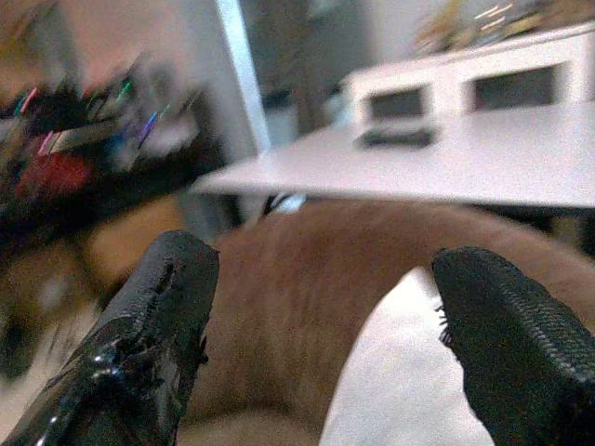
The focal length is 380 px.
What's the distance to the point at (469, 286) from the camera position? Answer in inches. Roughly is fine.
3 inches.
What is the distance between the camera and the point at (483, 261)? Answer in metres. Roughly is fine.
0.08 metres.
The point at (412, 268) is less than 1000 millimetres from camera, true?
Yes.
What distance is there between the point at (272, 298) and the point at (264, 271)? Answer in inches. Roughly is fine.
2 inches.
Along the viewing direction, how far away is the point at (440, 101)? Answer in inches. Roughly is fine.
45 inches.
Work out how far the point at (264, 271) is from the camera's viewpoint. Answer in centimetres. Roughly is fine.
66 centimetres.
